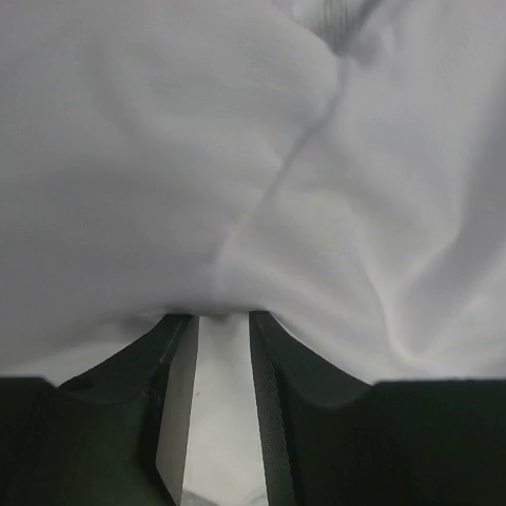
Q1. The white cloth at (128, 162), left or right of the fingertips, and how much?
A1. Something like 2.4 centimetres to the left.

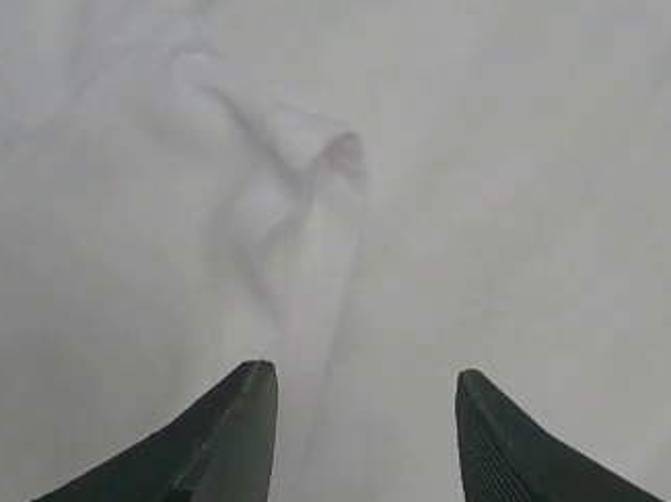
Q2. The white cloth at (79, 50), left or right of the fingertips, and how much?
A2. Something like 6.9 centimetres to the left.

